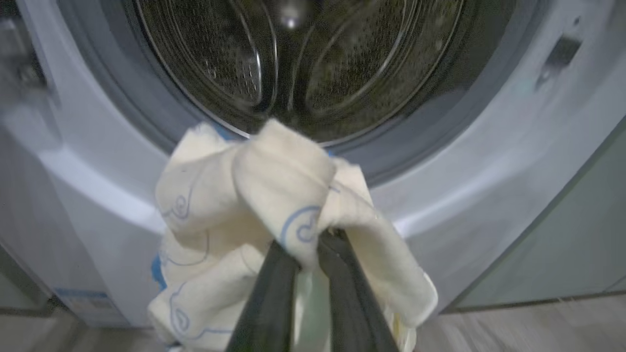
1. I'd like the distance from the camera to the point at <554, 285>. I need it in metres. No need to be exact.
approx. 0.41 metres
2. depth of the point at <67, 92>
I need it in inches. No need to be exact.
approx. 7 inches
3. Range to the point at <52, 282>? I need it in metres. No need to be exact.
approx. 0.28 metres
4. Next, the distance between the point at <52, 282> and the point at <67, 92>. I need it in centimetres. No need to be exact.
approx. 27 centimetres
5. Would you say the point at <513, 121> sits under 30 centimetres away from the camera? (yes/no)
yes
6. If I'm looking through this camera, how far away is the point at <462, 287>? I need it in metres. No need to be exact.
approx. 0.36 metres
